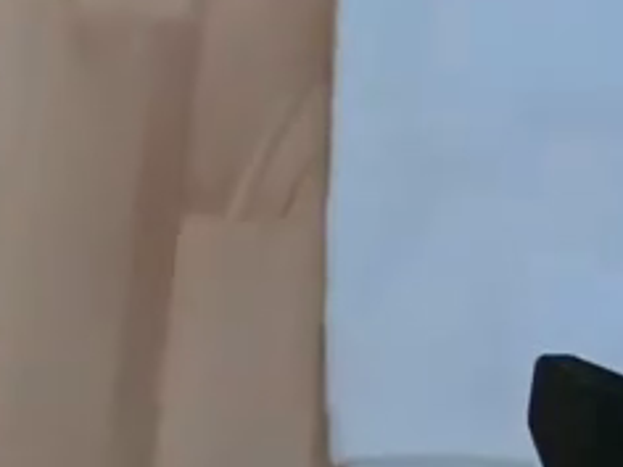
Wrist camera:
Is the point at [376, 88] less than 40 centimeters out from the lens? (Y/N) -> Y
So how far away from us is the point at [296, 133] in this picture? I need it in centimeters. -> 30.0
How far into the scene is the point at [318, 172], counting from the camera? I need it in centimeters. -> 29.5
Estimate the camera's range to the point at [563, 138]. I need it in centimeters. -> 31.1
